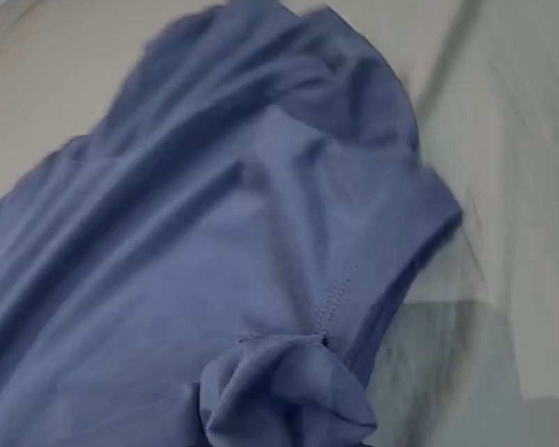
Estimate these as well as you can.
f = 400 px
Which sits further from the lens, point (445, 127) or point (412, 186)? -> Point (445, 127).
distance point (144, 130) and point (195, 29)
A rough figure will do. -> 11 cm.
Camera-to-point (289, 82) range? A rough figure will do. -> 23 cm.
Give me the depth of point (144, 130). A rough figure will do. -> 25 cm.
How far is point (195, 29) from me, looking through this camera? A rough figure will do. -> 30 cm.
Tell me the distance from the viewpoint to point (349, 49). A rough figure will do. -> 23 cm.
